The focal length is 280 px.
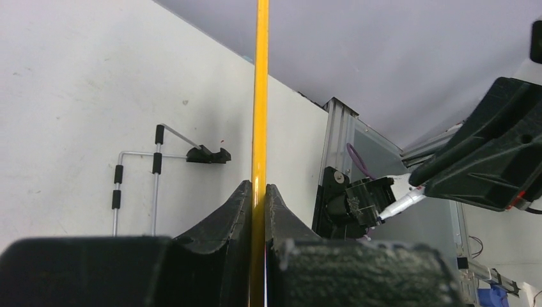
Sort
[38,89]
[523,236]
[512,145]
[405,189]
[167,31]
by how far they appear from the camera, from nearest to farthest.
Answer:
1. [512,145]
2. [38,89]
3. [405,189]
4. [167,31]
5. [523,236]

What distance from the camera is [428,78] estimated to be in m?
0.63

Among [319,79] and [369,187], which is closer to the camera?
[369,187]

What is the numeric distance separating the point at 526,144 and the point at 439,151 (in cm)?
5.5

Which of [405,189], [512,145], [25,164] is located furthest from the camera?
[405,189]

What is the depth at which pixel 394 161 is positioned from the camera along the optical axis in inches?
30.72

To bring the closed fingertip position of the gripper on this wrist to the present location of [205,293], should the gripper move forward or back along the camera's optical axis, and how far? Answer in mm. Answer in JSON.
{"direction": "back", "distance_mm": 96}

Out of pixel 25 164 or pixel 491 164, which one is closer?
pixel 491 164

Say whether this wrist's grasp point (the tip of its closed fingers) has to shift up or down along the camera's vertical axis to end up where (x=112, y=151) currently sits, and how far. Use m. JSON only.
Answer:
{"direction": "up", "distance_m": 0.024}

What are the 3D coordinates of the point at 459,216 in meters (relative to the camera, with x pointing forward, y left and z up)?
(0.850, -0.590, -0.185)

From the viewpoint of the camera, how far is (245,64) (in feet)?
2.02

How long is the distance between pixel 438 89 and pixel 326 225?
0.42 m

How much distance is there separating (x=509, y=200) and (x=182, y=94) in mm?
477

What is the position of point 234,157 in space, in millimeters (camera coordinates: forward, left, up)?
(514, 64, 0)

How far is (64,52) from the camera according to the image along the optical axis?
0.42 meters

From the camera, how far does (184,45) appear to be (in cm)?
54.6

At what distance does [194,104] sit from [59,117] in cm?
20.5

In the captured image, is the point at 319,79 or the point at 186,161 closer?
the point at 186,161

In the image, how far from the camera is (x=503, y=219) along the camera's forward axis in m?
1.95

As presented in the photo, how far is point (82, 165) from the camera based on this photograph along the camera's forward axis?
1.251 feet

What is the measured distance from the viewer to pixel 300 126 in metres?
0.64

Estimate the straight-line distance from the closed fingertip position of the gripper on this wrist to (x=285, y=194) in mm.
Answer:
401

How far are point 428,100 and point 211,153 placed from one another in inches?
21.71

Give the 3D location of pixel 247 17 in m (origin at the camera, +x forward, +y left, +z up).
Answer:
(0.584, 0.048, 0.295)

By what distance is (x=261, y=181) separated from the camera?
0.13 meters

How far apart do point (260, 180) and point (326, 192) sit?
482mm

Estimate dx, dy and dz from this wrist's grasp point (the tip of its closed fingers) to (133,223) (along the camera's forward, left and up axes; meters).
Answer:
(0.238, 0.187, -0.077)
